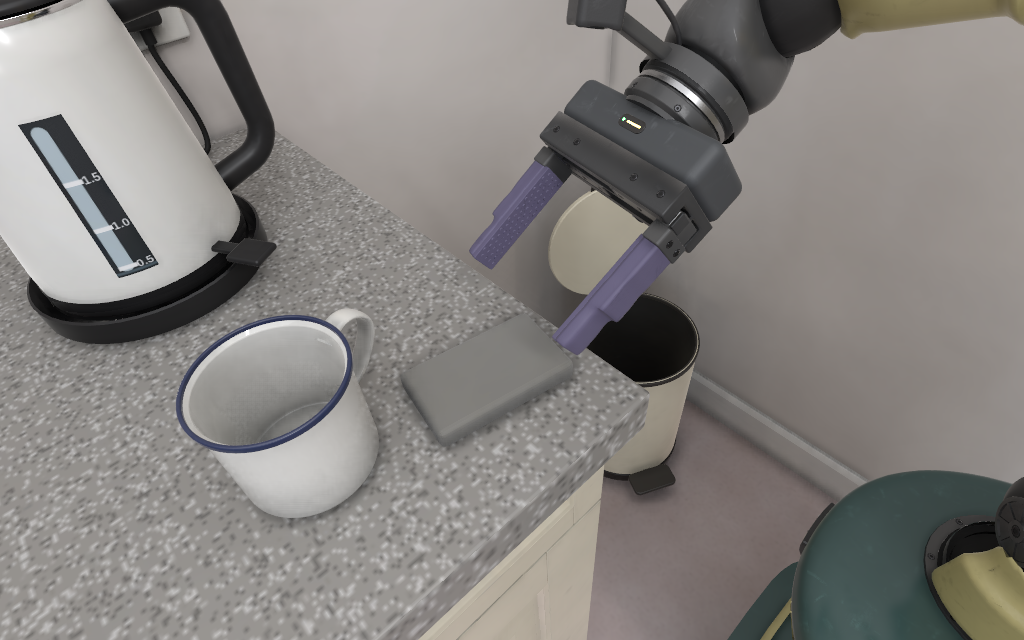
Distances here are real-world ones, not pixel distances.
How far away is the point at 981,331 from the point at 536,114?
0.762 meters

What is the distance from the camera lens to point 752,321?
1.141m

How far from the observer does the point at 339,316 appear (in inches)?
13.08

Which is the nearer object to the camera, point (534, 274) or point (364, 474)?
point (364, 474)

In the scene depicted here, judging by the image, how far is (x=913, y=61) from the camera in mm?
718

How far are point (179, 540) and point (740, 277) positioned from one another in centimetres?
102.8

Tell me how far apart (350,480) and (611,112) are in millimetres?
257

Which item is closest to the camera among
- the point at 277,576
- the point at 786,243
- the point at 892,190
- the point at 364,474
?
the point at 277,576

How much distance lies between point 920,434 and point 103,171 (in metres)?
1.191

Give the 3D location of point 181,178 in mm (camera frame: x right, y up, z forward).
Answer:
(-239, 102, 412)

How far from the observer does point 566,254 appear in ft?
3.595

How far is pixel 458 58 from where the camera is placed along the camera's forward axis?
2.739ft

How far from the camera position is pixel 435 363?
1.235 feet

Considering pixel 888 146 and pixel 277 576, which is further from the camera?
pixel 888 146

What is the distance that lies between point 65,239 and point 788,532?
4.158 feet

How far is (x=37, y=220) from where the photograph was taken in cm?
37.2

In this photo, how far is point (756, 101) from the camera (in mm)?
314

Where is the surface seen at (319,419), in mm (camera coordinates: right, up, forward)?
(-93, -48, 274)

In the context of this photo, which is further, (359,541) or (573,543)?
(573,543)

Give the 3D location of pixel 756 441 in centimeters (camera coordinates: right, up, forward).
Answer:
(55.8, -27.7, 130.1)

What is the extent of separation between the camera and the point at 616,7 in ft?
0.899

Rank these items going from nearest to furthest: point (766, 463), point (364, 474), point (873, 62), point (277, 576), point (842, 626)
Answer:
point (277, 576)
point (364, 474)
point (842, 626)
point (873, 62)
point (766, 463)

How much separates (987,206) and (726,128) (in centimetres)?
65.6
